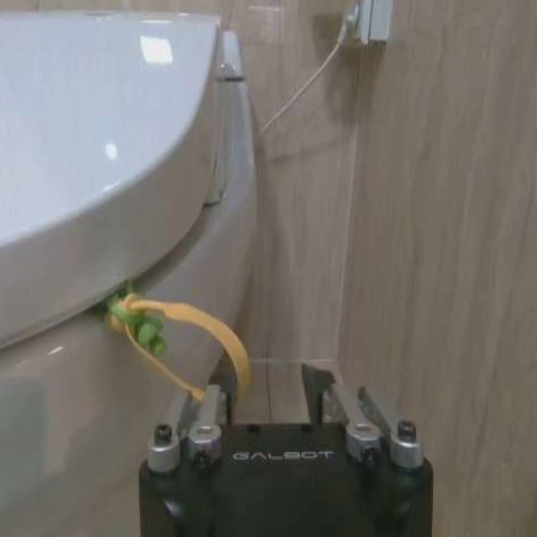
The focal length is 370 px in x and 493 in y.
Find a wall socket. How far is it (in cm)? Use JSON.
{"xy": [370, 28], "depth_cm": 67.1}
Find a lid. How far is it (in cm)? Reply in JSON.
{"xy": [112, 100], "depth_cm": 34.8}
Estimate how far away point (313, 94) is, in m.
0.816
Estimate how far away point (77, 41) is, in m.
0.430
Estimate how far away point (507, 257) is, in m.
0.351
